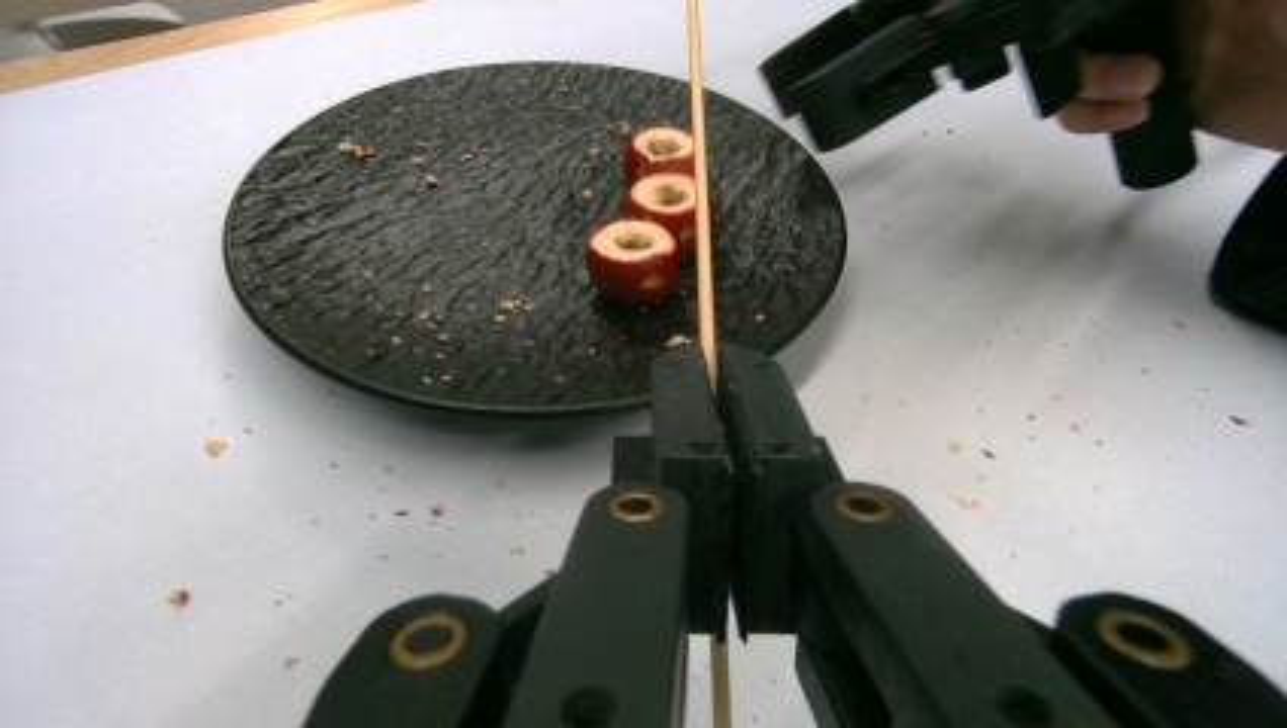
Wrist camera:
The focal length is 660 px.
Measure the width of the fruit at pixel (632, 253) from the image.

2.8 centimetres, roughly.

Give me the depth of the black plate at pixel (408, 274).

Close to 21.3 centimetres.

